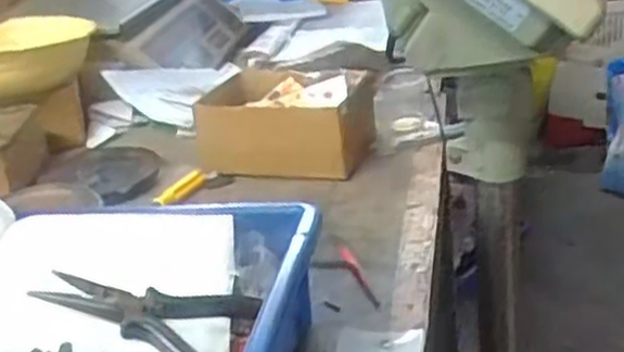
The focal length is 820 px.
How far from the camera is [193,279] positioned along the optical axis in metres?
0.53

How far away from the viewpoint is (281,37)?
1164 millimetres

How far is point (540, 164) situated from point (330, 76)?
1473 mm

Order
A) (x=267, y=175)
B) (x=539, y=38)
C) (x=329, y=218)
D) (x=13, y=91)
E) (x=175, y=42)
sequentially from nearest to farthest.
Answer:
(x=539, y=38) < (x=329, y=218) < (x=267, y=175) < (x=13, y=91) < (x=175, y=42)

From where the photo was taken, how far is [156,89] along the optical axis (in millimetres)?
932

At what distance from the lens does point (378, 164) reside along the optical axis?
76.9 cm

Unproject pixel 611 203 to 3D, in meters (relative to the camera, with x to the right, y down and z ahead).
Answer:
(0.697, 0.064, 1.925)

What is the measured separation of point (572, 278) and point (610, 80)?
647mm

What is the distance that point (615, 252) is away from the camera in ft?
5.71

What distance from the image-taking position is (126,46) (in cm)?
99.6

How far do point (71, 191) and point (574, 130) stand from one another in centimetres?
171.9

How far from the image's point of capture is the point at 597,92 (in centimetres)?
210.3

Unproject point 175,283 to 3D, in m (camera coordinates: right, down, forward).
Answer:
(-0.087, 0.068, 0.526)

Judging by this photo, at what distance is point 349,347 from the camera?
51.4 centimetres

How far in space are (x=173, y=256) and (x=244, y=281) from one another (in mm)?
49

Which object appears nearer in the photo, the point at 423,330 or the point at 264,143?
the point at 423,330

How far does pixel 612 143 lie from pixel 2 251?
1736 millimetres

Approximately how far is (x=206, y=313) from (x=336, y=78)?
0.35 m

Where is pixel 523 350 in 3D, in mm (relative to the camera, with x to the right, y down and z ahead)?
(364, 300, 1433)

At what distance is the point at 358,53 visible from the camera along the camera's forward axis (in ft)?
2.59

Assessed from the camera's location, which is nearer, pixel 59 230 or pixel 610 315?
pixel 59 230

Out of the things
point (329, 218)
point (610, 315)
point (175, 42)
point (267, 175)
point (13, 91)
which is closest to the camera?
point (329, 218)

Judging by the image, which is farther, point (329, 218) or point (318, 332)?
point (329, 218)
